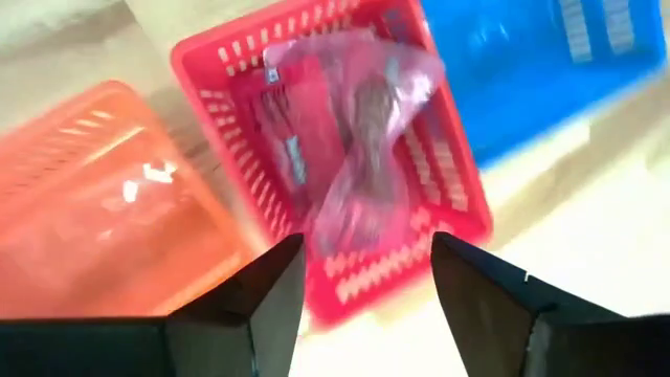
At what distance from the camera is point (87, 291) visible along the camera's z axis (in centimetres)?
19.3

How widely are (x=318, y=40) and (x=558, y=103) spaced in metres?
0.155

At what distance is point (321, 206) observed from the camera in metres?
0.180

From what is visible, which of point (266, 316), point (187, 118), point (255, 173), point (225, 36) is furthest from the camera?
point (187, 118)

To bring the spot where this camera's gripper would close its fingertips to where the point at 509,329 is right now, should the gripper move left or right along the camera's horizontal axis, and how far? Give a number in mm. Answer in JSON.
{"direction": "right", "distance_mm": 22}

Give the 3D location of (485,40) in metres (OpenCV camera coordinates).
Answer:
(0.102, -0.106, 0.240)

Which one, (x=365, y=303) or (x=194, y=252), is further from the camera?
(x=194, y=252)

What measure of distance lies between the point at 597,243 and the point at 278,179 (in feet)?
0.971

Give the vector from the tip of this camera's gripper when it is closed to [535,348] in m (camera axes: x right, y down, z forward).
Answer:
(0.023, 0.009, -0.051)

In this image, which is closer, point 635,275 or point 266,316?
point 266,316

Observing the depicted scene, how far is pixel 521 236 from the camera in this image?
0.279 metres

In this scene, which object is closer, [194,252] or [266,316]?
[266,316]

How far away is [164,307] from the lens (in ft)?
0.674

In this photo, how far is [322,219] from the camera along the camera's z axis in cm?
18.2

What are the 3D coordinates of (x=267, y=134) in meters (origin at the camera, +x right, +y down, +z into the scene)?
(-0.038, -0.028, 0.173)

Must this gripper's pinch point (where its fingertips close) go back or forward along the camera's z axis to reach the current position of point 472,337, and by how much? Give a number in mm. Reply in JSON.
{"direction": "back", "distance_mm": 29}

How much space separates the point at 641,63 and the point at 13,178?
35.5 cm

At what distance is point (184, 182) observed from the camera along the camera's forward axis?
198 mm

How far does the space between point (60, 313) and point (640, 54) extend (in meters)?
0.384

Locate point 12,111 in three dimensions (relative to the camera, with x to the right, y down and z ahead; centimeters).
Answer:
(-17.0, -4.0, 17.3)

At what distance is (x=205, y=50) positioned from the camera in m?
0.147

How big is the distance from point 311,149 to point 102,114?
95 millimetres

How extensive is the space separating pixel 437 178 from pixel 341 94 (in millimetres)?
83

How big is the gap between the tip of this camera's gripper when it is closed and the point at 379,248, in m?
0.089

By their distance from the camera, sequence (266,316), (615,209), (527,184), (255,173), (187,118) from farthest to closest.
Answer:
(615,209) > (527,184) > (187,118) > (255,173) > (266,316)

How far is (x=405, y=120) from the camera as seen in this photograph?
178mm

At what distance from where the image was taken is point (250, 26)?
0.486 ft
